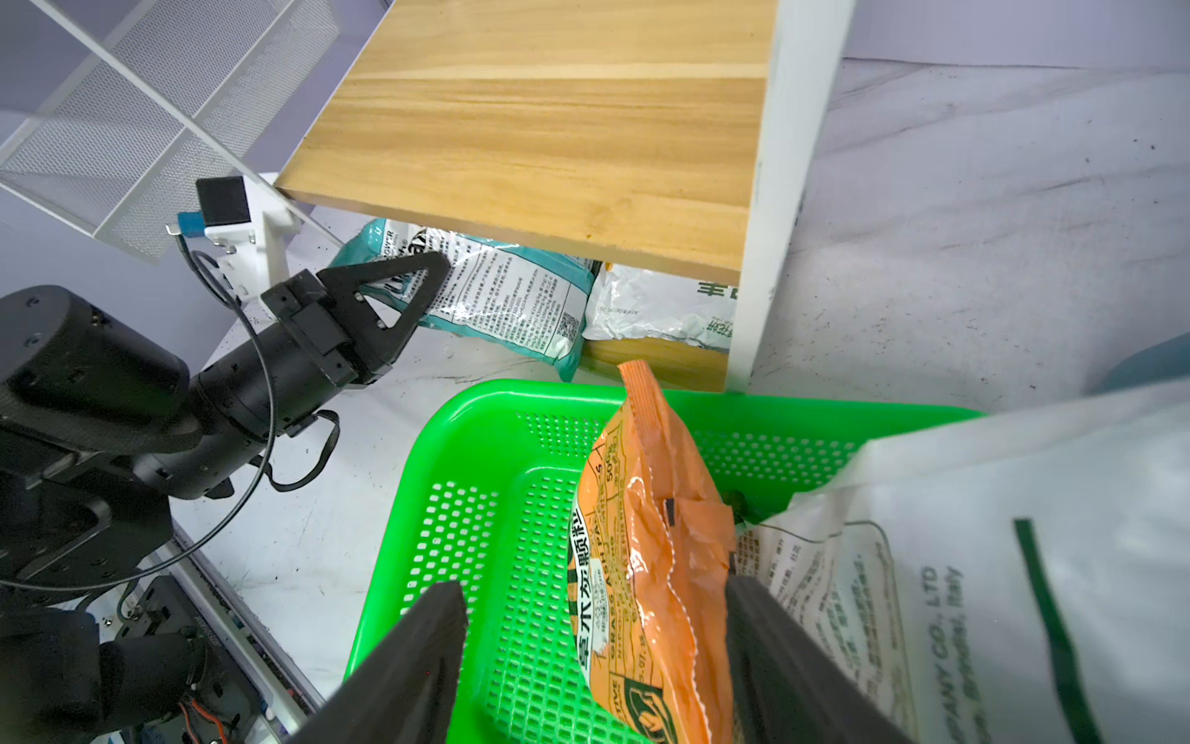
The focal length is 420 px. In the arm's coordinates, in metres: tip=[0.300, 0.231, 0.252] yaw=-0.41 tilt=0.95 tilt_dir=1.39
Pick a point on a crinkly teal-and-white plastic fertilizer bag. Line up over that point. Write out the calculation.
Crinkly teal-and-white plastic fertilizer bag: pixel (502, 290)
Going straight down, the gripper lands at: (646, 593)
Offset right in the image ≈ -0.109 m
Offset up in the image ≈ 0.186 m
Image right, in the arm's axes = (cos(yaw), sin(yaw)) = (cos(-0.41), sin(-0.41)) = (0.917, -0.399)
Image up, in the arm's axes = (-sin(yaw), cos(yaw)) = (0.399, 0.917)
Move = offset right * image right + offset up * image up = -0.109 * (0.917, -0.399) + 0.186 * (0.399, 0.917) = (-0.026, 0.214) m
Target = tip + move = (0.300, 0.231) + (-0.026, 0.214) = (0.274, 0.445) m
Distance to move = sqrt((-0.026)^2 + 0.214^2) = 0.216 m
Lined up already (within 0.02 m)? 0.216 >= 0.02, so no
